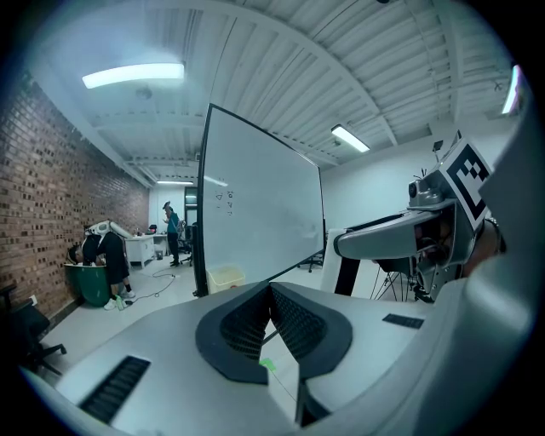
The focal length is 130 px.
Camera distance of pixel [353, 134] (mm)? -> 1847 mm.
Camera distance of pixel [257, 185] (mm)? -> 652 mm.
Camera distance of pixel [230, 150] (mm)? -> 537 mm.
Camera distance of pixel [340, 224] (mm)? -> 3675 mm.
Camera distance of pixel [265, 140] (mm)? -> 717 mm.
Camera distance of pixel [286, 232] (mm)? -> 807 mm.
